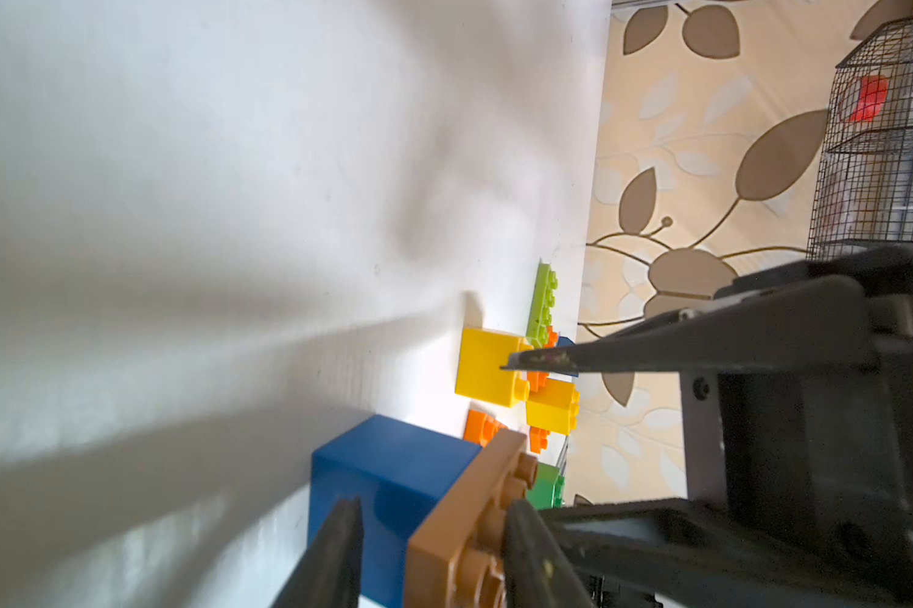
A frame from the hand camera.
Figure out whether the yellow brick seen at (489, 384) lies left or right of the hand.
right

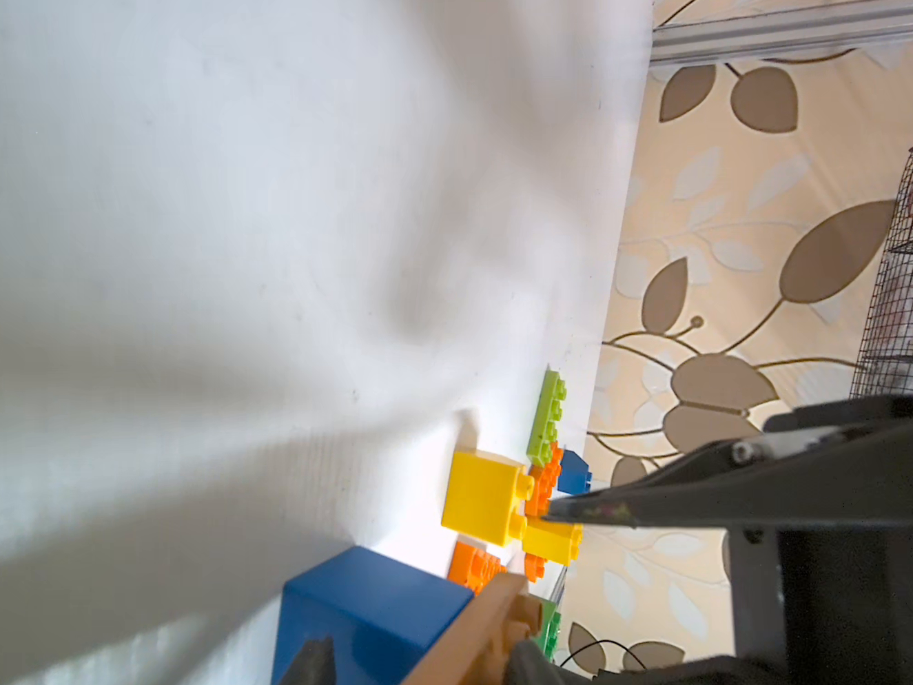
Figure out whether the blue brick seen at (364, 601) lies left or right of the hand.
left

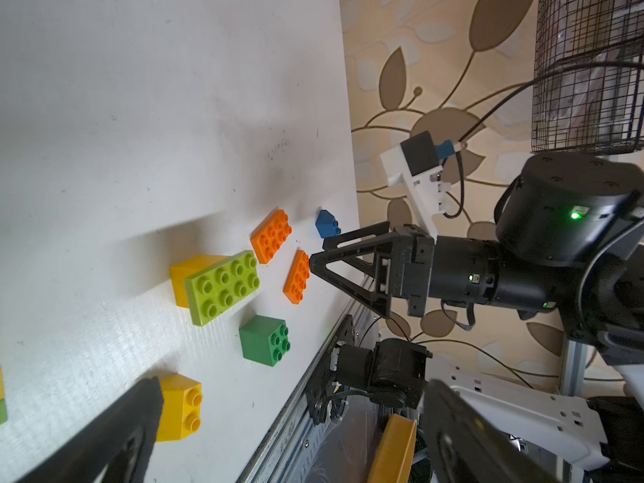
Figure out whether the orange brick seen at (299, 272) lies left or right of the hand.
right

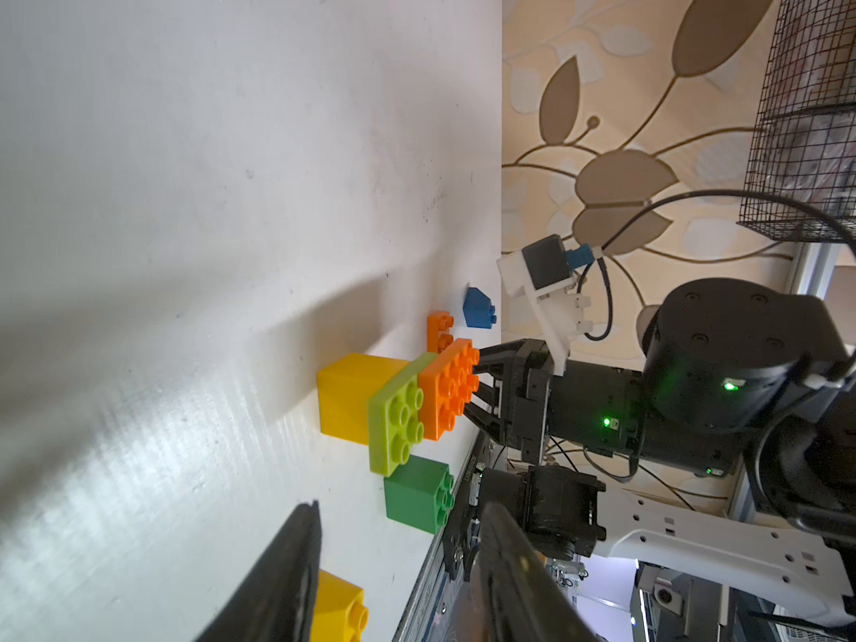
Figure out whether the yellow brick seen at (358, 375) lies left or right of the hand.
left

